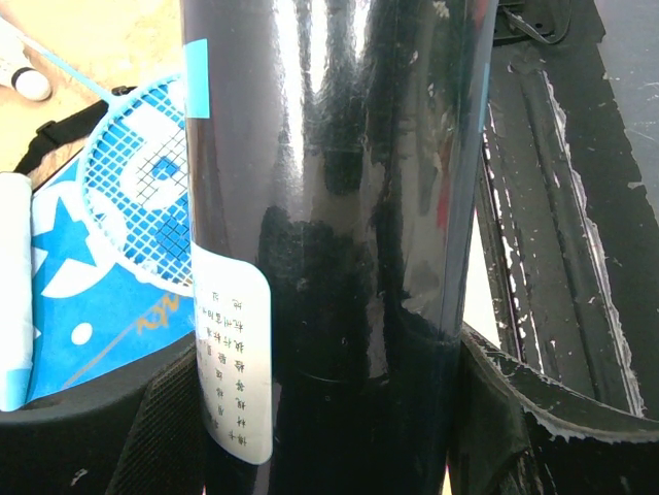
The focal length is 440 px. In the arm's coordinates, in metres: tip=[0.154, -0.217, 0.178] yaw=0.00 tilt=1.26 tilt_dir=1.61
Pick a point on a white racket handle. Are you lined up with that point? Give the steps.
White racket handle: at (9, 191)
Spot straight below the gripper: (343, 326)
Offset right in the picture ≈ -0.294 m
Offset up in the picture ≈ 0.149 m
Picture right, in the arm's axes = (cos(yaw), sin(yaw)) = (cos(0.00), sin(0.00)) = (1.000, 0.000)
Picture up, in the arm's axes = (-sin(yaw), cos(yaw)) = (0.000, 1.000)
Move = offset right × picture right + offset up × picture up = -0.294 × (1.000, 0.000) + 0.149 × (0.000, 1.000) = (-0.294, 0.149) m
Goal = tip + move = (0.154, -0.217) + (-0.294, 0.149) = (-0.140, -0.068) m
Distance to move = √((-0.294)² + 0.149²) = 0.330 m
Lined up (within 0.02 m)? 0.330 ≥ 0.02, so no
